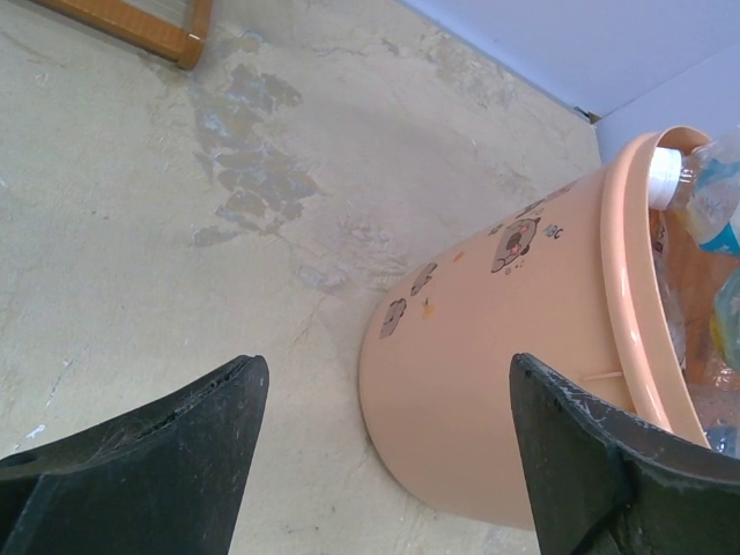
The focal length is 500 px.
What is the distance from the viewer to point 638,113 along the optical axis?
0.755 meters

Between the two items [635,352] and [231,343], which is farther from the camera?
[231,343]

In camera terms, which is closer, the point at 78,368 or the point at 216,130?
the point at 78,368

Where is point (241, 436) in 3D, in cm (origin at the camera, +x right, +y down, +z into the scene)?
(-3.2, 4.0, 12.7)

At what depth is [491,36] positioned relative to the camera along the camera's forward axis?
0.642 metres

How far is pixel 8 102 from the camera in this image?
309 millimetres

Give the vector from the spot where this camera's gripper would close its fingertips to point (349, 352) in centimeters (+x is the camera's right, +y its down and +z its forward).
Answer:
(-2.0, 3.3, 24.3)

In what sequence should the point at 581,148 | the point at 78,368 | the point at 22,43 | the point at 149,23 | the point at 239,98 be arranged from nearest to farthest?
1. the point at 78,368
2. the point at 22,43
3. the point at 149,23
4. the point at 239,98
5. the point at 581,148

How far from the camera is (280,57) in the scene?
437mm

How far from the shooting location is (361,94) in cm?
48.1

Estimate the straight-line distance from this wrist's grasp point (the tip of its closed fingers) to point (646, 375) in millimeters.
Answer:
109

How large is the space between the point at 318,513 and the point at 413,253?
23.2 cm

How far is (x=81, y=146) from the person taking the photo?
1.066 feet

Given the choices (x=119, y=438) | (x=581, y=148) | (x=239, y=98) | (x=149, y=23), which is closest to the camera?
(x=119, y=438)

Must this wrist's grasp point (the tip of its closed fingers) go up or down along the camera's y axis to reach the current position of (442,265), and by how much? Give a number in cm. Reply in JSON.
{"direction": "up", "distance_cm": 3.4}

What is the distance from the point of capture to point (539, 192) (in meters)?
0.614

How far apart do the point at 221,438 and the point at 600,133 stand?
85.6cm

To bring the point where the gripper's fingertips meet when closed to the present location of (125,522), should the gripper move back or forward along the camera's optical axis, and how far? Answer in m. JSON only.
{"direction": "back", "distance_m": 0.071}

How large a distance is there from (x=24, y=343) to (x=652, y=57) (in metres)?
0.787

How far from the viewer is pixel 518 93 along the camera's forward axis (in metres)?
0.657

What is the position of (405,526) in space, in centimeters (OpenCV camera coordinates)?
(2.7, 18.9, 37.4)

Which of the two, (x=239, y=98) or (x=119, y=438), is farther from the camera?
(x=239, y=98)

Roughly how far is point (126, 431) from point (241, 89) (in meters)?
0.365

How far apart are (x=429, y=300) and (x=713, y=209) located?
166mm

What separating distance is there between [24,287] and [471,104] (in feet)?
1.564

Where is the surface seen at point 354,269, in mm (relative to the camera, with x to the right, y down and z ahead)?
(-12, -6, 417)

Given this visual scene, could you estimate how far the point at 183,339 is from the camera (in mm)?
325
